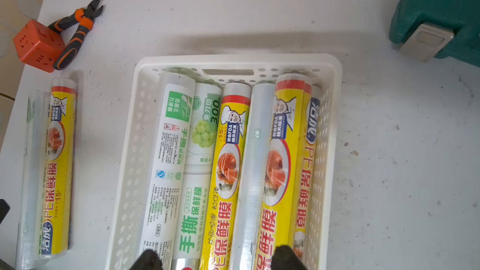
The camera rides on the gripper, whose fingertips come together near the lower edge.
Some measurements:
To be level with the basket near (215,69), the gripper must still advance 217 mm.
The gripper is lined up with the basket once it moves 3 mm right and 43 mm up.
